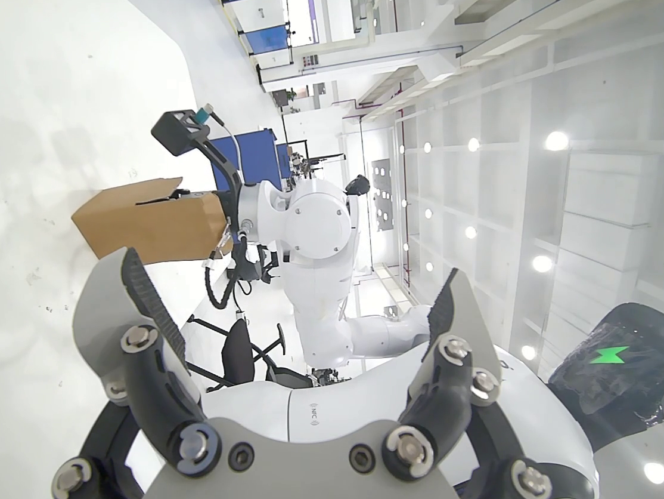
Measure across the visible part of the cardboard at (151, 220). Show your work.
Physical size ≈ 17.2 cm
Endpoints: (78, 227), (224, 215)
Size in the image = √((224 − 78)² + (227 − 215)²) = 146 px
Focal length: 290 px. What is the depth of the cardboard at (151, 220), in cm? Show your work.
Distance = focal length × physical size ÷ size in the image = 290 × 17.2 ÷ 146 = 34.2 cm
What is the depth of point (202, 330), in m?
2.246
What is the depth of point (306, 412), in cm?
45.0
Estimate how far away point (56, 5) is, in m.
0.317
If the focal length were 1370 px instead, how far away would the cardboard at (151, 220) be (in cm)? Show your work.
Distance = focal length × physical size ÷ size in the image = 1370 × 17.2 ÷ 146 = 161.4 cm
